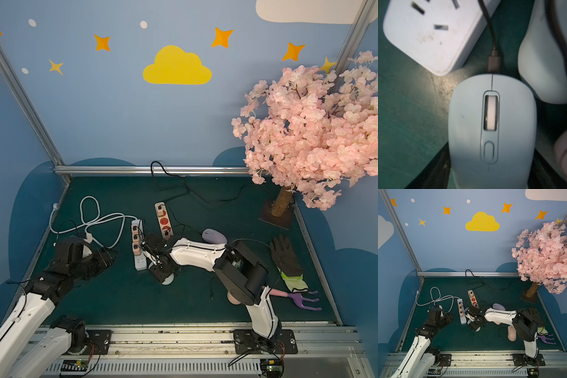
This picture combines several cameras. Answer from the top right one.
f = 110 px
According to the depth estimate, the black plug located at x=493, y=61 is three inches from the camera.
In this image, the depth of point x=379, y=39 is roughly four inches.
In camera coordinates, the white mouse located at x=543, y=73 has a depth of two inches.
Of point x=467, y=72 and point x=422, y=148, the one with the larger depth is point x=422, y=148.
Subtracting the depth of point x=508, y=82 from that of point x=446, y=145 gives one inch.
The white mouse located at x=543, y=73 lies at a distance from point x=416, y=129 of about five inches.
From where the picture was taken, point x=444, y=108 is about four inches away.
